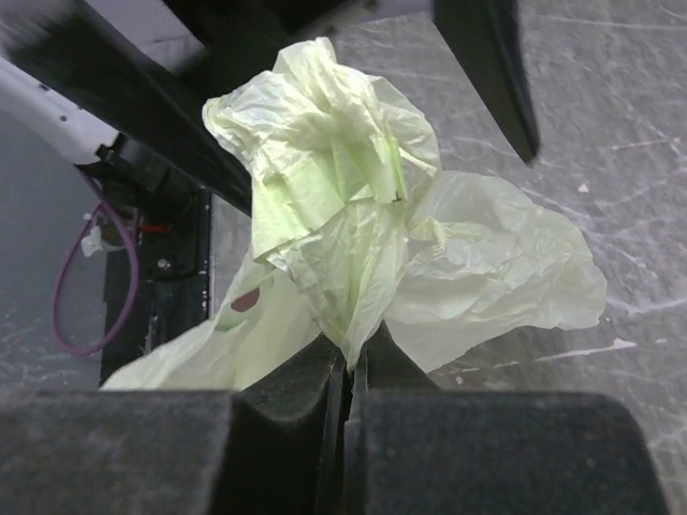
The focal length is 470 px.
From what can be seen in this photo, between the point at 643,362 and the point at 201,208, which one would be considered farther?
the point at 201,208

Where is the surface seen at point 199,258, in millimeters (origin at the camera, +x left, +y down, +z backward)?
(168, 0, -559)

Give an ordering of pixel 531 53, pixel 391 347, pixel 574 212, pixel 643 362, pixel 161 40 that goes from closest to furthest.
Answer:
pixel 391 347 → pixel 643 362 → pixel 574 212 → pixel 531 53 → pixel 161 40

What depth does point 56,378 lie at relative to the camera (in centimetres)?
53.6

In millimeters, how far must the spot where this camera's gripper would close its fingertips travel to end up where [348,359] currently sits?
51

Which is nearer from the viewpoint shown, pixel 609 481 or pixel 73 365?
pixel 609 481

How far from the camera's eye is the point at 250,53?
17.2 centimetres

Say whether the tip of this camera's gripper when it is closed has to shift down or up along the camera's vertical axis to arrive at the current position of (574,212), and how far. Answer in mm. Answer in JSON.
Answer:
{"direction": "up", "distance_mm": 68}

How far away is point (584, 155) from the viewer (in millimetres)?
523

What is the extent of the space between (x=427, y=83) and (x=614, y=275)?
1.093ft

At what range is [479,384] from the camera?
45.0cm

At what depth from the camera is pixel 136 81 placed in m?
0.131

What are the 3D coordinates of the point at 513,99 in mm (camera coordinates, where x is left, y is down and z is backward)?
(-59, -54, -156)

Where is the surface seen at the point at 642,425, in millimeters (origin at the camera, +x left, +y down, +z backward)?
(-276, 155, -408)

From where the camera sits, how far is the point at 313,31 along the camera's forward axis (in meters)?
0.187

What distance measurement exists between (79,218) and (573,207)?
605 millimetres

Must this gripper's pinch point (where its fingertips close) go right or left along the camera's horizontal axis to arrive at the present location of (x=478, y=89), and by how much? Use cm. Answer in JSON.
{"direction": "right", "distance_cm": 4.6}

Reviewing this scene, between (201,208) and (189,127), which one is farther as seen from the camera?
(201,208)

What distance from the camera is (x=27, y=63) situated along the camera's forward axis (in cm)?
11.9

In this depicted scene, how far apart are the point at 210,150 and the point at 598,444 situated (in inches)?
5.50

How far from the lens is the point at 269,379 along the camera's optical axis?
8.8 cm

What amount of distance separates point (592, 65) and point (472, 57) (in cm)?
51.6

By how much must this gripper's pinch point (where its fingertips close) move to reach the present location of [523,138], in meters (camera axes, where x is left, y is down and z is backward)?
(-0.061, -0.061, -0.017)

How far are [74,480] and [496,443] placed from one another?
0.028 meters

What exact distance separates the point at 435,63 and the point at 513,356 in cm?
39.7

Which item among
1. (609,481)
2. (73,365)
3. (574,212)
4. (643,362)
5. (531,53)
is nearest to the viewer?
(609,481)

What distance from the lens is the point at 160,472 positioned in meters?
0.031
